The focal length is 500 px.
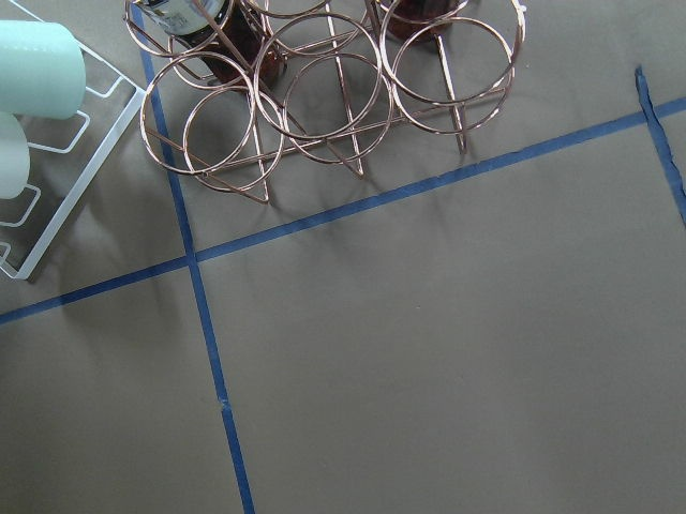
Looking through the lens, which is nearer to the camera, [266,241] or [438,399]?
[438,399]

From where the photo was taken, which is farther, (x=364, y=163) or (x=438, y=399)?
(x=364, y=163)

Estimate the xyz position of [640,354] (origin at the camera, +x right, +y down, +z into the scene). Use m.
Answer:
(0.221, 0.071, 0.369)

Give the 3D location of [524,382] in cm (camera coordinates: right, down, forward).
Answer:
(14.0, 9.5, 38.7)

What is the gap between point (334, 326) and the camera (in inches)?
16.70

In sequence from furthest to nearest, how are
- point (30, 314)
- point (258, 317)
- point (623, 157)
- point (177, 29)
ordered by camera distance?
point (30, 314)
point (258, 317)
point (623, 157)
point (177, 29)

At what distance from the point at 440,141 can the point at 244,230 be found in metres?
0.187

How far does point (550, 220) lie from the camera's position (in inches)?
15.38

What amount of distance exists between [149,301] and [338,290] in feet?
0.597

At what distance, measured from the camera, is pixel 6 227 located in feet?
1.646

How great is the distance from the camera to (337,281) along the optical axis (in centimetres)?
42.7

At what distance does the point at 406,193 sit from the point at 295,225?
3.98 inches

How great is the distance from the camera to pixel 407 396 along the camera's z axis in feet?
1.333

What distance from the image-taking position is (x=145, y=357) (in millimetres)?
464

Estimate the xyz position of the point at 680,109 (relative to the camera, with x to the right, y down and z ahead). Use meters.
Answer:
(0.255, -0.114, 0.375)

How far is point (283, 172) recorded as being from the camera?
445 mm

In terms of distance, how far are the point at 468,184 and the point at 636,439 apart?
22.9 centimetres

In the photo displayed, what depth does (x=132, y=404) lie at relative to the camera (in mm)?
463

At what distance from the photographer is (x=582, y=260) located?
383 millimetres

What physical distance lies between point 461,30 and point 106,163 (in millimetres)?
352

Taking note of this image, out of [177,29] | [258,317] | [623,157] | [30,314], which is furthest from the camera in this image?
[30,314]

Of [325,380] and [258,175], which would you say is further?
[258,175]
